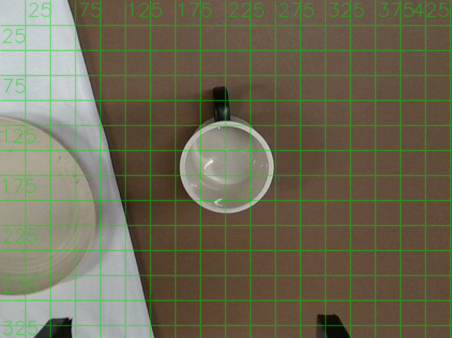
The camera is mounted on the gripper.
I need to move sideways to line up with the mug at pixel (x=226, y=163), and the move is 1.9 centimeters right.
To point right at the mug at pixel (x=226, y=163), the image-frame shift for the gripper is up.
